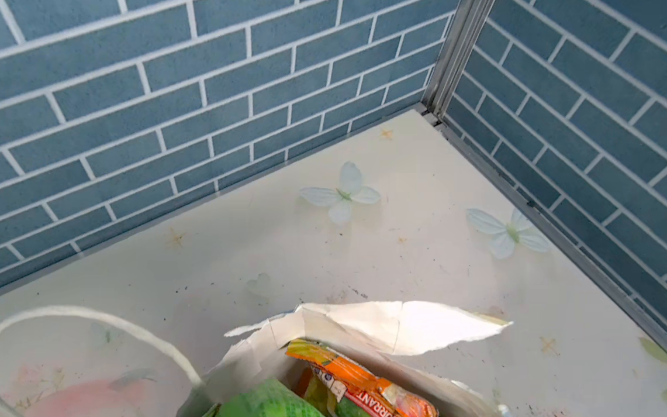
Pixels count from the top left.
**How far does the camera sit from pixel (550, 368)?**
49.8 centimeters

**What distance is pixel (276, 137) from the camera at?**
57.5 centimeters

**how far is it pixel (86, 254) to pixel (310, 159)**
35.0 centimeters

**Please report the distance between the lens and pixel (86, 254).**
48.2 centimeters

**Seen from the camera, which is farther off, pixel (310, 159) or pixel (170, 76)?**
pixel (310, 159)

